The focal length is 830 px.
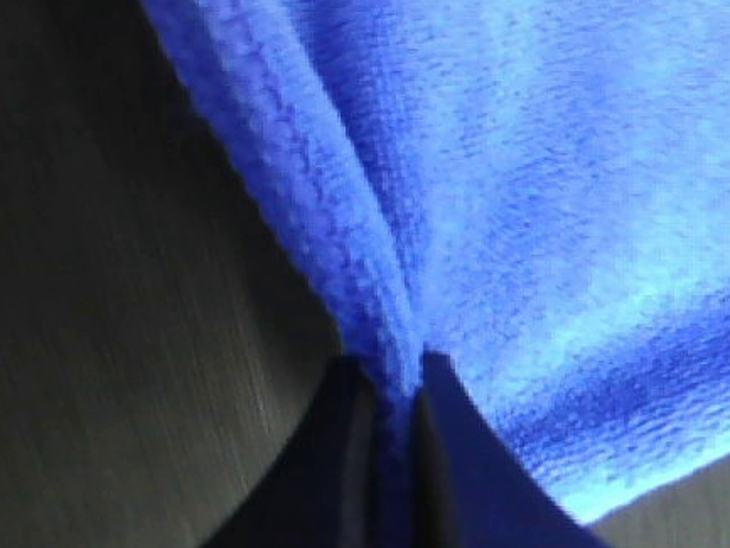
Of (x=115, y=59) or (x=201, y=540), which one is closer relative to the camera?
(x=115, y=59)

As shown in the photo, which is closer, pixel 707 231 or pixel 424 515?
pixel 424 515

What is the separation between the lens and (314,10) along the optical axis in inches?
4.48

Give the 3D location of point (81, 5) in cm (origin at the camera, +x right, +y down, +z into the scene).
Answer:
(-3.7, -3.5, 10.6)

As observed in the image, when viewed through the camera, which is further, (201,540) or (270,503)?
(201,540)

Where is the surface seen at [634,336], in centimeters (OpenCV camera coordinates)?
(4.9, 1.1, 15.2)

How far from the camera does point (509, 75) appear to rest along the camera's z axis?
127mm

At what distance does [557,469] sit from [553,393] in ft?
0.044

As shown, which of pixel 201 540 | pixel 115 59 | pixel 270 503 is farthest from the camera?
pixel 201 540

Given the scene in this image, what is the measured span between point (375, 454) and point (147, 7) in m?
0.065

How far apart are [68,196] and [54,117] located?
0.011m

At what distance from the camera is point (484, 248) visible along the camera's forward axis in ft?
0.441

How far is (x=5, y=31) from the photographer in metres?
0.105

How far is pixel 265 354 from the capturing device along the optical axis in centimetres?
13.9

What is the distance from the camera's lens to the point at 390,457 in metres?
0.109

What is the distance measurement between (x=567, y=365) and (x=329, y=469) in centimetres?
7.1

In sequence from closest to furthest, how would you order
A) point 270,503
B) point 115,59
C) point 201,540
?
point 270,503 < point 115,59 < point 201,540

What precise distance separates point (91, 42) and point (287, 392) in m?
0.065

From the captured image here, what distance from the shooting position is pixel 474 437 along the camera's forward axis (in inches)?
3.69

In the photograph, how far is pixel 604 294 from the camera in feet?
0.482

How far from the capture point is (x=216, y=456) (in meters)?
0.144

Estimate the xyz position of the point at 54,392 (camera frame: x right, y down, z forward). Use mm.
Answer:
(-47, 17, 129)

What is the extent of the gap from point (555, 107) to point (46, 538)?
0.107 meters
